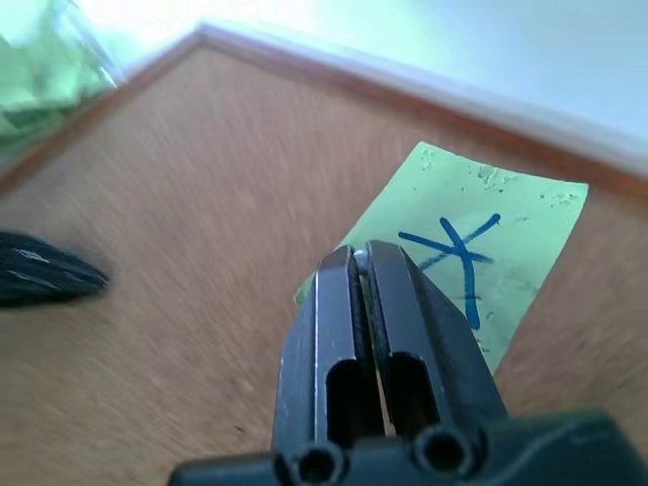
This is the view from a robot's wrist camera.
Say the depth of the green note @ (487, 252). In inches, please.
~6.0 inches

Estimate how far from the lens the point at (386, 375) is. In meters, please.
~0.064 meters

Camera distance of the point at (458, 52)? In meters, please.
~0.266 meters

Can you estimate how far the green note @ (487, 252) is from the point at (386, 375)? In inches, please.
~4.1 inches

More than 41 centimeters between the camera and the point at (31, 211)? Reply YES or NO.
NO

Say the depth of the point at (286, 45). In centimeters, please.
~28.8 centimeters

